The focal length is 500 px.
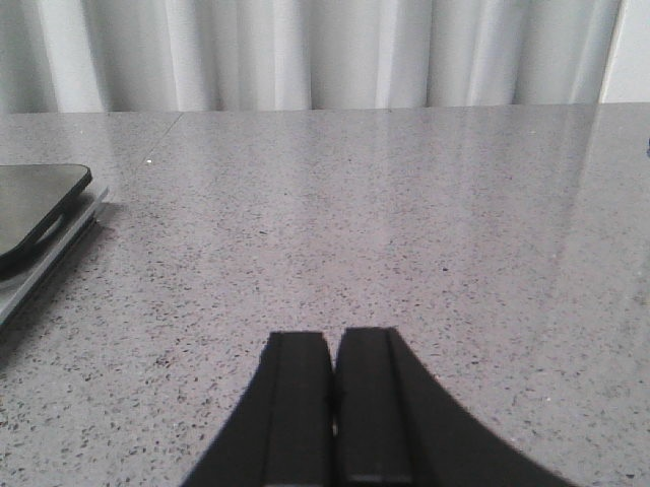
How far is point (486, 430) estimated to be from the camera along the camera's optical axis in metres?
0.07

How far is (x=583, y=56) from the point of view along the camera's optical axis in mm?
683

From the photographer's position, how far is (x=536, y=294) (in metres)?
0.28

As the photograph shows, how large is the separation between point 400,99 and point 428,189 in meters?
0.30

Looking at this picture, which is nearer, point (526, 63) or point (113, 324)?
point (113, 324)

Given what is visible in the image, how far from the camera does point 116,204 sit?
397 mm

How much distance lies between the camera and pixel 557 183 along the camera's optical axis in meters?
0.43

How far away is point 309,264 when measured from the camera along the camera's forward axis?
1.030 ft

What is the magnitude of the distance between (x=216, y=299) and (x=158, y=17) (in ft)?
1.64

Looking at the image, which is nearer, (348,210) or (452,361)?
(452,361)

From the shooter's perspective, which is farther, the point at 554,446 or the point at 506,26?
the point at 506,26

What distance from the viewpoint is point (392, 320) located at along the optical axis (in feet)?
0.86

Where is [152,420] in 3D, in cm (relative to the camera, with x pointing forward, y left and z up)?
(20.5, 6.9, -7.7)

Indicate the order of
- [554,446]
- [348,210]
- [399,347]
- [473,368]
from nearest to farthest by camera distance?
[399,347] < [554,446] < [473,368] < [348,210]

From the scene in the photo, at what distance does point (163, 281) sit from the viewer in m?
0.30

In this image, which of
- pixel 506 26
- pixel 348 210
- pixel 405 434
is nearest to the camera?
pixel 405 434

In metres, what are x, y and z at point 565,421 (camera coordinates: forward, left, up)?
(0.204, -0.098, -0.077)

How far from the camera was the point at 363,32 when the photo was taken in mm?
670

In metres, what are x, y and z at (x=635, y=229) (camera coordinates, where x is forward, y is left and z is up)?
(0.356, -0.221, 0.001)

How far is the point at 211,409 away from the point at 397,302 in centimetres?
11.6

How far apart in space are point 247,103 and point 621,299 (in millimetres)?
549

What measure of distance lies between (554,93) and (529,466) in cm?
74.4

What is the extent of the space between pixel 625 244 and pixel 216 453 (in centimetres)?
34.6
